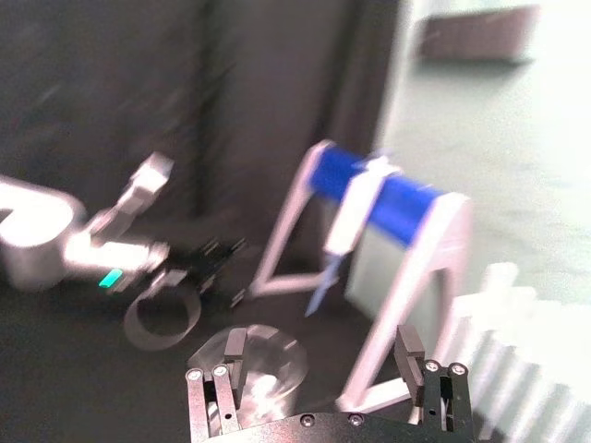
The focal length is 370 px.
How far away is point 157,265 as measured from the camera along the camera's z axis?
1.484 ft

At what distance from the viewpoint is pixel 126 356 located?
464 mm

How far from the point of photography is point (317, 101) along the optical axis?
933mm

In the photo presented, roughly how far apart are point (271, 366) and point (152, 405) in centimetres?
15.4

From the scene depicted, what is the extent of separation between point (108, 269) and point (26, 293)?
21.9 cm

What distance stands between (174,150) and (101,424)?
0.600m

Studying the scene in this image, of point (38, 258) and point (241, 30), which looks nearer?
point (38, 258)

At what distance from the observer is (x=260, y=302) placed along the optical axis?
638mm

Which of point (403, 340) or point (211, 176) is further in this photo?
point (211, 176)

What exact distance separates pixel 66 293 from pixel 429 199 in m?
0.550

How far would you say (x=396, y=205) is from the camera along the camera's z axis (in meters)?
0.433

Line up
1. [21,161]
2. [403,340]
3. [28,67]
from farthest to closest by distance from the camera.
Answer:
1. [21,161]
2. [28,67]
3. [403,340]

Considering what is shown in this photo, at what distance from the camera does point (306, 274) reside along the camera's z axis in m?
0.761

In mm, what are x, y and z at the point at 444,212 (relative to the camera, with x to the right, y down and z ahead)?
(154, -10, 373)

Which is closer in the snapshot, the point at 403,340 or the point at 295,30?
the point at 403,340

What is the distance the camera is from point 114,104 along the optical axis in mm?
746

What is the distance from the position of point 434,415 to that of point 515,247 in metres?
0.703

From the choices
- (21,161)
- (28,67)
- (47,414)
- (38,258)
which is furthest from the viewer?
(21,161)

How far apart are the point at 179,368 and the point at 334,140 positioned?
0.699m

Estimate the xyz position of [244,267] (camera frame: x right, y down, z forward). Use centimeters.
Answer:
(-10.3, 9.2, 74.1)

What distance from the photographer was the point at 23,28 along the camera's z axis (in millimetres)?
647

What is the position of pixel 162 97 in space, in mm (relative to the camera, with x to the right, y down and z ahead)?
(-285, -269, 778)

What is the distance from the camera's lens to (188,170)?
34.43 inches
